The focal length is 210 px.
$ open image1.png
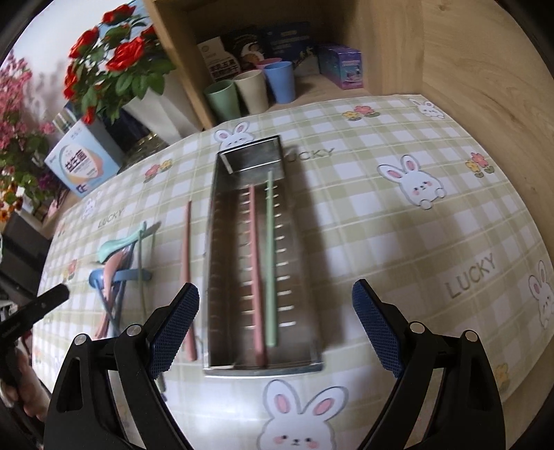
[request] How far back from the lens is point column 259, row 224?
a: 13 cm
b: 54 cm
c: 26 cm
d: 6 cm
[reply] c
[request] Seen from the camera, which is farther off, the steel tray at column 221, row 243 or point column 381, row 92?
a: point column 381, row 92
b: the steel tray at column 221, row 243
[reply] a
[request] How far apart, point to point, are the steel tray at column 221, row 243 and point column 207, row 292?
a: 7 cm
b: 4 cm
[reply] a
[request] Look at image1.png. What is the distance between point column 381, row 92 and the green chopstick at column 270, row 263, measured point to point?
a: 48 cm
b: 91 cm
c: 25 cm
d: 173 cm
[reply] a
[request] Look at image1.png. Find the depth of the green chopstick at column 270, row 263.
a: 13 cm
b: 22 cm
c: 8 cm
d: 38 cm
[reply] b
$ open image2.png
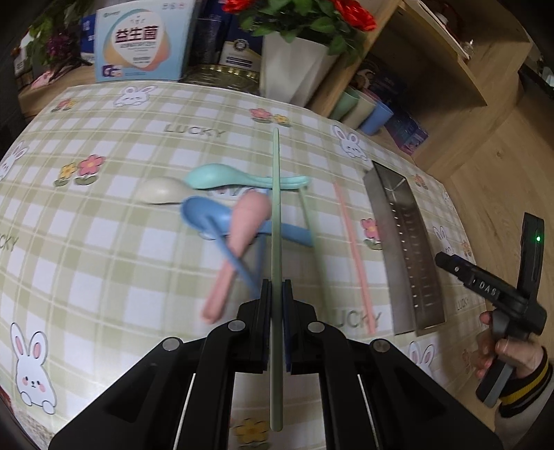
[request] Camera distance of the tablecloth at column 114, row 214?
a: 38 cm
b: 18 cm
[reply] b
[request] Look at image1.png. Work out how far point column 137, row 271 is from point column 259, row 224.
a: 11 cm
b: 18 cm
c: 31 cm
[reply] b
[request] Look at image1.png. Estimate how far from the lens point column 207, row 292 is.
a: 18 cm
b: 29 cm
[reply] a
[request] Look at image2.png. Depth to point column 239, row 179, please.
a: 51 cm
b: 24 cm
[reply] b
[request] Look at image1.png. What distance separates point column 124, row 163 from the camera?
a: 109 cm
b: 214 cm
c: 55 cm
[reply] c
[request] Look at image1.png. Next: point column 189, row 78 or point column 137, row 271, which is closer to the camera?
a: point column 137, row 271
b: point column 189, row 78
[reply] a
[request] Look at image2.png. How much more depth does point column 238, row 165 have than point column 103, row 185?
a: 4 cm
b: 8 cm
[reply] b
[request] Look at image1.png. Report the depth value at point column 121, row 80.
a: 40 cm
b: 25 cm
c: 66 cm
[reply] b
